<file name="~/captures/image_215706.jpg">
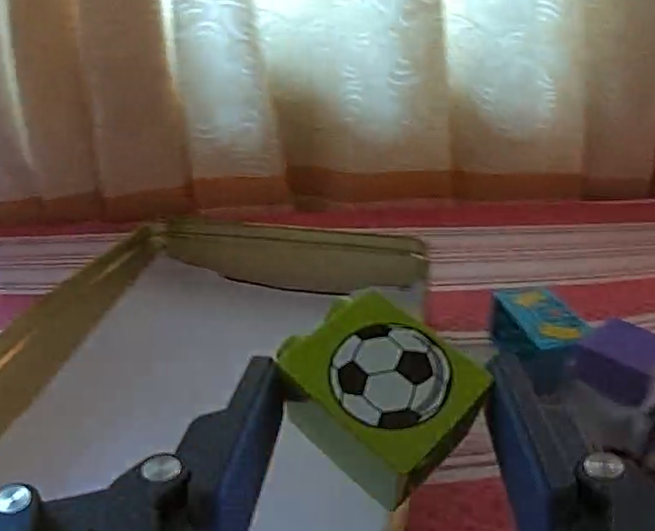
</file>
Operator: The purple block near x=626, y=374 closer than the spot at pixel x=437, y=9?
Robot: Yep
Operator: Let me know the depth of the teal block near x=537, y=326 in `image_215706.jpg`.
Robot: About 25.9 cm from the camera.
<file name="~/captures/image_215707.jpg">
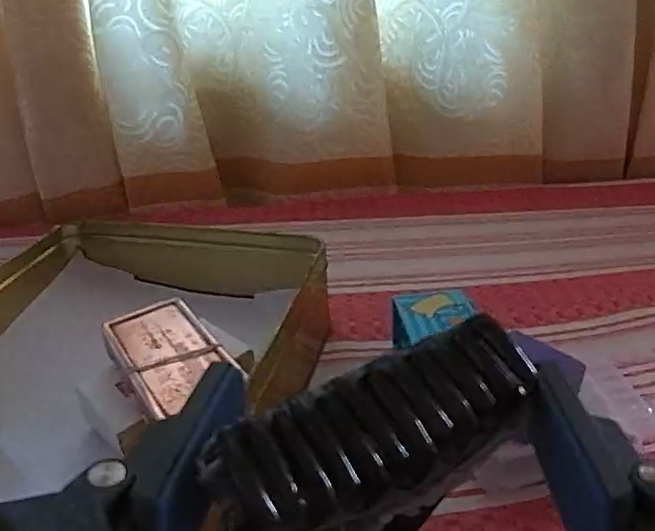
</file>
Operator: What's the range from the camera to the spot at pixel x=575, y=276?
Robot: Estimated at 33.4 cm.
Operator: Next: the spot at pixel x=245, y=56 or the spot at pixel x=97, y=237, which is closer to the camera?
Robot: Should be the spot at pixel x=97, y=237.
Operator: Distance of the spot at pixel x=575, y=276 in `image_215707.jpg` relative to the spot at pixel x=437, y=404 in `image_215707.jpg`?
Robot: 28.4 cm or so.
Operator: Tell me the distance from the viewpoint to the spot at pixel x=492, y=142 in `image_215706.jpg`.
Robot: The spot at pixel x=492, y=142 in `image_215706.jpg` sits about 49.3 cm away.
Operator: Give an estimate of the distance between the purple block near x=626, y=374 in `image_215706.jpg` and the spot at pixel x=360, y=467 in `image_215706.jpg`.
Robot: They're about 15.6 cm apart.
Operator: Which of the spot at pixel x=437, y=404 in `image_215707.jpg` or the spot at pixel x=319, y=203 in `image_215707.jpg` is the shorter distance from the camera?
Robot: Pretty sure it's the spot at pixel x=437, y=404 in `image_215707.jpg`.
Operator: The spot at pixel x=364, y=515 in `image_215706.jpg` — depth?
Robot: That's 18.7 cm.
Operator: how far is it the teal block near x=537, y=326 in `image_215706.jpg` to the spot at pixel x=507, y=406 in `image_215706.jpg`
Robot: Estimated: 18.0 cm.
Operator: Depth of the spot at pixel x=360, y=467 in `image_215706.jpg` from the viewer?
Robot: I'd say 11.0 cm.
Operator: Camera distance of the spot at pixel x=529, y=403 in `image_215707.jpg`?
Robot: Around 9.9 cm.
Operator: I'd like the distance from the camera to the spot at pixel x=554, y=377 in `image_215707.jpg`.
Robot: It's roughly 10.0 cm from the lens.
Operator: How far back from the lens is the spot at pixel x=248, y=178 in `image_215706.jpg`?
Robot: That's 47.9 cm.
